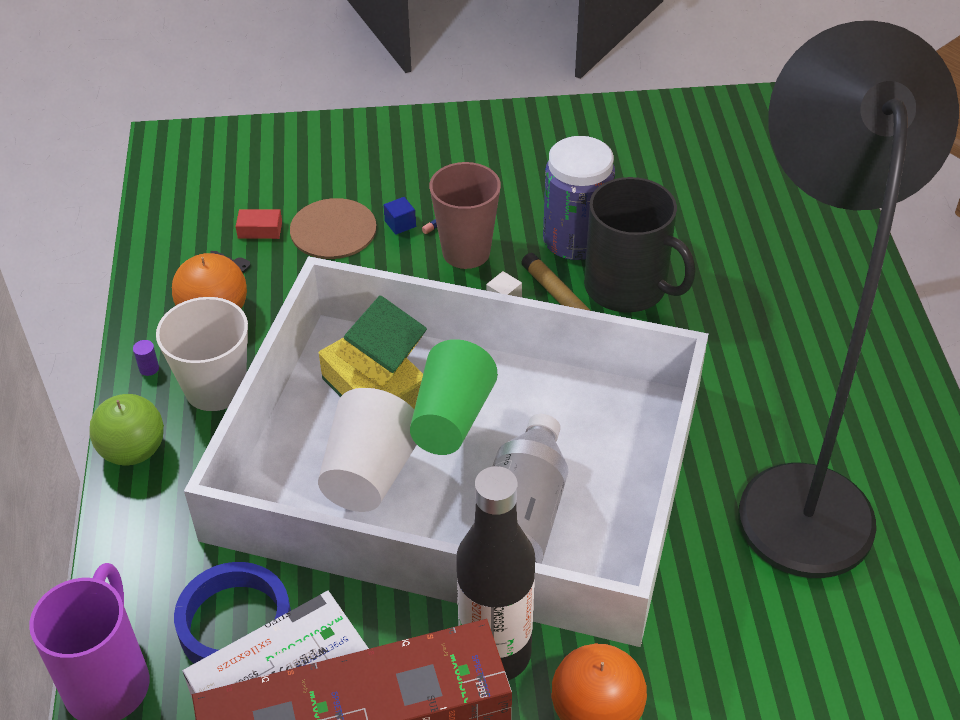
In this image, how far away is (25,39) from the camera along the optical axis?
2.923m

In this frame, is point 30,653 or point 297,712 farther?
point 30,653

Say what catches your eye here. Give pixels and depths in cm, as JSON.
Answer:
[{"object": "sponge", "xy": [380, 341], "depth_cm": 125.4}, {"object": "mug", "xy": [80, 627], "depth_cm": 108.2}]

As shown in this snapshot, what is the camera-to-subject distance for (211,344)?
131.2 cm

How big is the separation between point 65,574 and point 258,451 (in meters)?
0.862

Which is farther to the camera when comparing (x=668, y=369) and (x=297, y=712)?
(x=668, y=369)

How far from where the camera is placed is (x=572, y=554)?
1.176 metres

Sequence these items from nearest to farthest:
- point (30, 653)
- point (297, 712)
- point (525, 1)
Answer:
point (297, 712) → point (30, 653) → point (525, 1)

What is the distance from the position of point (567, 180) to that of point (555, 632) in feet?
1.538

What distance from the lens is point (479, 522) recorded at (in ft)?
3.166

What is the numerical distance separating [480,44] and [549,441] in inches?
73.62

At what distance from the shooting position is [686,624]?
113.2 cm

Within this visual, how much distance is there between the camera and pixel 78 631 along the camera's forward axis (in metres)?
1.084

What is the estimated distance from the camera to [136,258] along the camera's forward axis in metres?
1.438

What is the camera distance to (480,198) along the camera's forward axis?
4.648 feet

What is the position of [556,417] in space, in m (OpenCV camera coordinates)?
(0.073, 0.055, 1.281)

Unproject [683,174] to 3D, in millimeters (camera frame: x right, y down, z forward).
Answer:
(232, -212, 1526)

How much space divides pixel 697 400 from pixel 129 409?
0.536 metres
